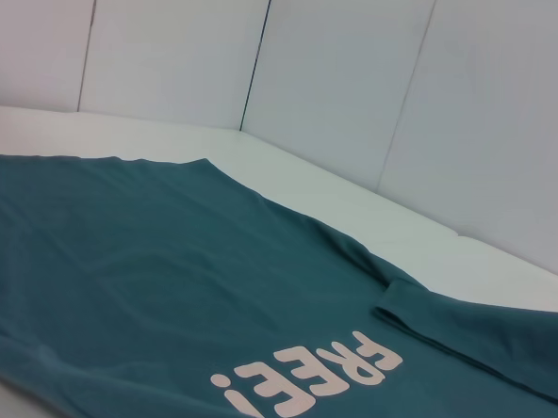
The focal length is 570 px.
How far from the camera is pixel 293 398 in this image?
0.374 metres

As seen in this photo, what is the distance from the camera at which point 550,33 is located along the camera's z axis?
86.3cm

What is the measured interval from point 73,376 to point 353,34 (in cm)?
91.4

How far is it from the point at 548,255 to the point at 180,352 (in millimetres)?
666

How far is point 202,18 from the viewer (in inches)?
44.82

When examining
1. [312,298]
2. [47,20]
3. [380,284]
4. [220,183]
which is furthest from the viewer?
[47,20]

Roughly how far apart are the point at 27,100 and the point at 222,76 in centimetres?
40.9

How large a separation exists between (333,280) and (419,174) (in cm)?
48.4

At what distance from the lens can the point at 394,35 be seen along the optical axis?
104.3 centimetres

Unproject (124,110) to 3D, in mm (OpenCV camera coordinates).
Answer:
(-294, -188, 1098)

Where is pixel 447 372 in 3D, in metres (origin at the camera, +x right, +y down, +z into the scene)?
(0.135, 0.131, 0.464)

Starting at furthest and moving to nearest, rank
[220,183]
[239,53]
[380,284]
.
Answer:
1. [239,53]
2. [220,183]
3. [380,284]

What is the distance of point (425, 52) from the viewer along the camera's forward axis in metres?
1.001

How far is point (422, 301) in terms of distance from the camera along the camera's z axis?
55.7cm

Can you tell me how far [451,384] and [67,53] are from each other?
832 mm

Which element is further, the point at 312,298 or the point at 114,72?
the point at 114,72

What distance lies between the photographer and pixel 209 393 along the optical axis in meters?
0.358

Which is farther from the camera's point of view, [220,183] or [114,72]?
[114,72]

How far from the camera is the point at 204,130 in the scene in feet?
3.936

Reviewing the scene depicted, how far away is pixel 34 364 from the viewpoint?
34.2 centimetres

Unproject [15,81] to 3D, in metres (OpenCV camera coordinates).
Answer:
(-0.430, -0.209, 0.943)

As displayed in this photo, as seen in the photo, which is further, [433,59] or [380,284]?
[433,59]

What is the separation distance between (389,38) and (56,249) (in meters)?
0.763
